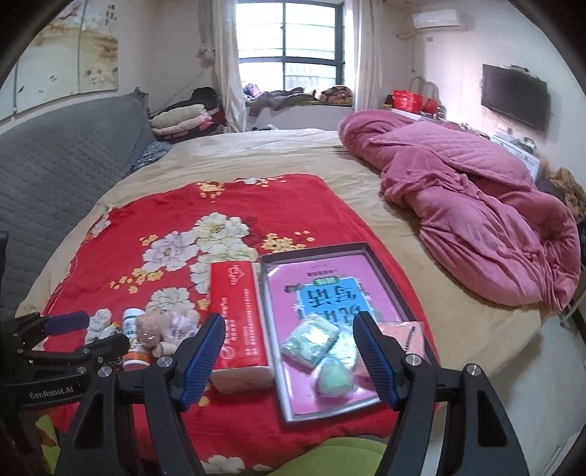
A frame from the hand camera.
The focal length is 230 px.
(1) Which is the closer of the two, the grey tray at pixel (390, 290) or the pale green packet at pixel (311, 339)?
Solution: It's the pale green packet.
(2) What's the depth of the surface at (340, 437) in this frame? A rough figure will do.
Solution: It's 8 inches away.
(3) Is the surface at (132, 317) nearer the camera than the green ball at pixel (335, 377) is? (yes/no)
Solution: no
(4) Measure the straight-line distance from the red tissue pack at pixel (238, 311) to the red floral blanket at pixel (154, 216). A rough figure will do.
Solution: ~21 inches
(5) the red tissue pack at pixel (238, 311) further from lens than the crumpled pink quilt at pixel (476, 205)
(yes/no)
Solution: no
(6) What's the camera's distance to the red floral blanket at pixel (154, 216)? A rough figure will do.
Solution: 24 inches from the camera.
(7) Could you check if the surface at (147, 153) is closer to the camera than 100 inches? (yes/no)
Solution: yes
